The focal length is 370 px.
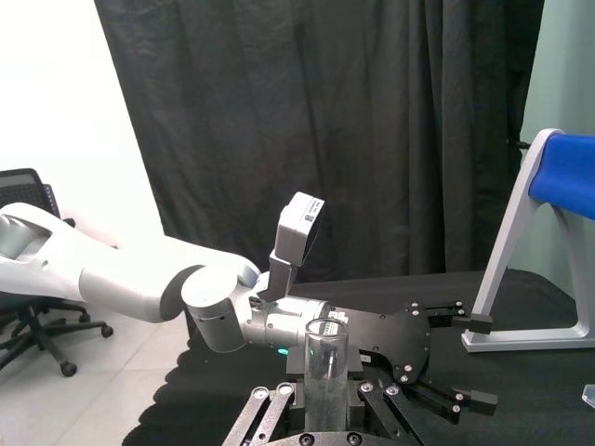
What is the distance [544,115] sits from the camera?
3.457ft

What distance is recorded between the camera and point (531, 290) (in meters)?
0.605

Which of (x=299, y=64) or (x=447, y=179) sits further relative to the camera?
(x=299, y=64)

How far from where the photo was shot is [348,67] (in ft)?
3.503

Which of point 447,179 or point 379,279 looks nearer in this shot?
point 379,279

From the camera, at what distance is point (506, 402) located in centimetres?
39.1

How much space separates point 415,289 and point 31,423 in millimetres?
1679

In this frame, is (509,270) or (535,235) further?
(535,235)

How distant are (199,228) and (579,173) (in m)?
1.229

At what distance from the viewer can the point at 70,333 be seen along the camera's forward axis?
2.135 m

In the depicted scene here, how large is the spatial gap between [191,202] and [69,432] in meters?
1.010

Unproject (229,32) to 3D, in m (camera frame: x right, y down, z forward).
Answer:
(-0.224, -0.609, 1.129)

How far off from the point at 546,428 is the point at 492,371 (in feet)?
0.288

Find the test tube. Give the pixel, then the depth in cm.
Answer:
(325, 372), 14.4 cm

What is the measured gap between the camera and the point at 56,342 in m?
2.082

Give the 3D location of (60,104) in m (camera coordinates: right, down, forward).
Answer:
(-1.327, -0.688, 2.002)

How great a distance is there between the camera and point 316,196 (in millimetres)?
1218

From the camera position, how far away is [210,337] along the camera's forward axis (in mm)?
383
